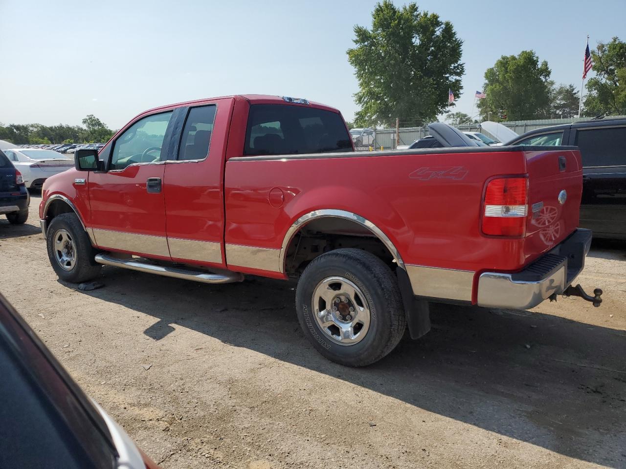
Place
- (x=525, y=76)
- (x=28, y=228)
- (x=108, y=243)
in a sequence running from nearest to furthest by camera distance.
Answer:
(x=108, y=243) → (x=28, y=228) → (x=525, y=76)

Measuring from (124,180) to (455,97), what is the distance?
56.4m

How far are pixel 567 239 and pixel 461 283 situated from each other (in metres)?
1.28

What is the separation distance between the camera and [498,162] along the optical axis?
2.73m

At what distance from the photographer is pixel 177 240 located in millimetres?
4449

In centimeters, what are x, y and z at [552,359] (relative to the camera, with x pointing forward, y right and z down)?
(357, 176, 92)

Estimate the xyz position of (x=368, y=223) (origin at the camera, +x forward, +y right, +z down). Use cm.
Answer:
(323, 37, -7)

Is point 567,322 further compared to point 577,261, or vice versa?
point 567,322

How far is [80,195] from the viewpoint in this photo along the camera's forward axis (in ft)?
17.7

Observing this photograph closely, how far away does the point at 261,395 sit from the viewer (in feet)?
10.3

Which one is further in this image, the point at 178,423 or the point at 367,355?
the point at 367,355

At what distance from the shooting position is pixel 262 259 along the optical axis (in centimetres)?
389

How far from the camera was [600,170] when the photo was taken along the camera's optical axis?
6.34 metres

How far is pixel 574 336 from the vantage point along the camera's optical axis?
3.96 meters

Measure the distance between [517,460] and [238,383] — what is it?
5.77 feet

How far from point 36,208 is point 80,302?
9.02m

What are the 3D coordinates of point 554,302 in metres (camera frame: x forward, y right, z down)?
(4.82, 2.40, 0.67)

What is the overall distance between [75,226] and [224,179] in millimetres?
2502

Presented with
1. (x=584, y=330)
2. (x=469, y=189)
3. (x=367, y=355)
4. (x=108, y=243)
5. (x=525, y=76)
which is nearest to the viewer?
(x=469, y=189)

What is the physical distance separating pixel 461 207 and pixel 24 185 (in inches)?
383

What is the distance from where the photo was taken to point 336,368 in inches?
138

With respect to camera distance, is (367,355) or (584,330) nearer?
(367,355)

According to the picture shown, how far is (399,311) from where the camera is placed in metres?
3.26
